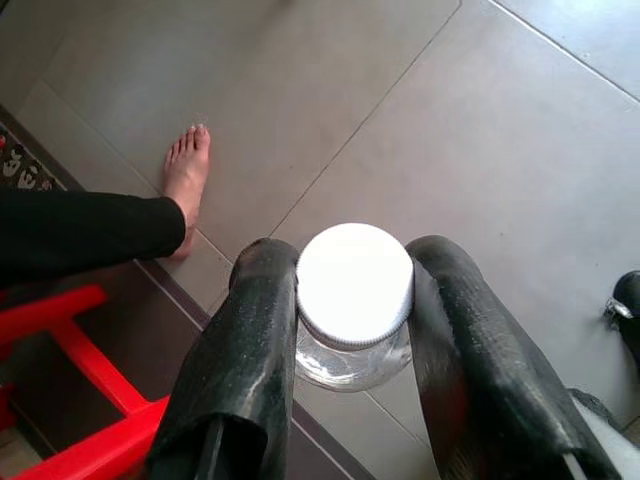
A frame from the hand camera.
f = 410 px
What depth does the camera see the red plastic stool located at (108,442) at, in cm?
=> ~53.2 cm.
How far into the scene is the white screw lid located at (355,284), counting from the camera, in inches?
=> ~3.5 in.
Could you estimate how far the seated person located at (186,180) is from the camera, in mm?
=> ~695 mm.
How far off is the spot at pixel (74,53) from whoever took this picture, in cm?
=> ~86.7 cm.
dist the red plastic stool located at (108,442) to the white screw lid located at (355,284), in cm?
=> ~59.2 cm.
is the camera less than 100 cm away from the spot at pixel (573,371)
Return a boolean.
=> True
